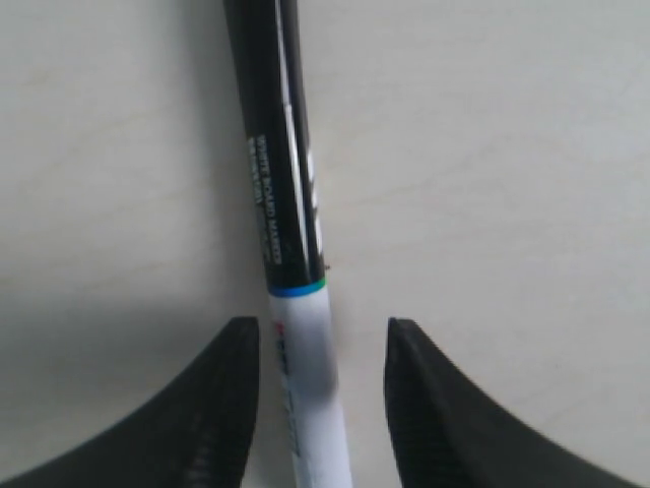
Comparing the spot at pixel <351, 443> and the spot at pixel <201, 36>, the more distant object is the spot at pixel <351, 443>.
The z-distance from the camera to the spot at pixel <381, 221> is thirteen centimetres.
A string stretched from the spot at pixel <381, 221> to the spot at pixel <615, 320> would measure seven centimetres.
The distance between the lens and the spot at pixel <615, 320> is fourteen centimetres.
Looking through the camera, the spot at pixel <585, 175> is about thirteen centimetres away.
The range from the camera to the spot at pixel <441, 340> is fourteen centimetres.
